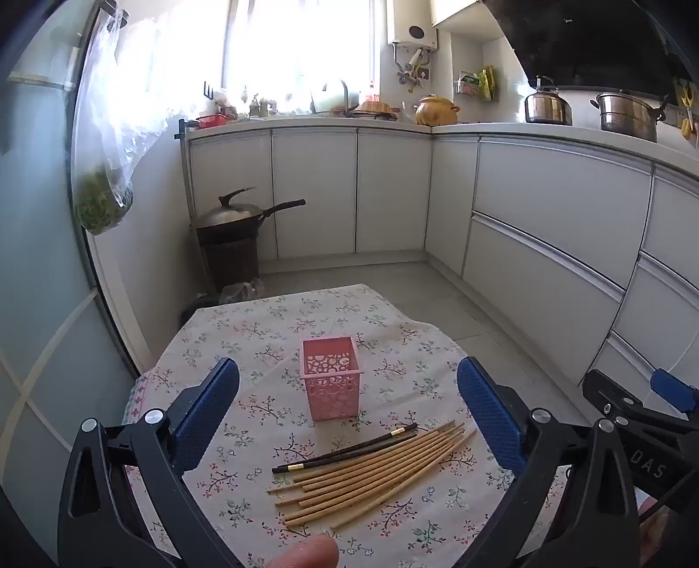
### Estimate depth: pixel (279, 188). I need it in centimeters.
117.1 centimeters

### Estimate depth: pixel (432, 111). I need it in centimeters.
108.9 centimeters

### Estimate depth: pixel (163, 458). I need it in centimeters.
4.6 centimeters

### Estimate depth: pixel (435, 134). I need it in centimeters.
115.9 centimeters

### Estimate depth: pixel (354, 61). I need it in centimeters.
140.8 centimeters

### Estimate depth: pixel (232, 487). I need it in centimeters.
24.0 centimeters

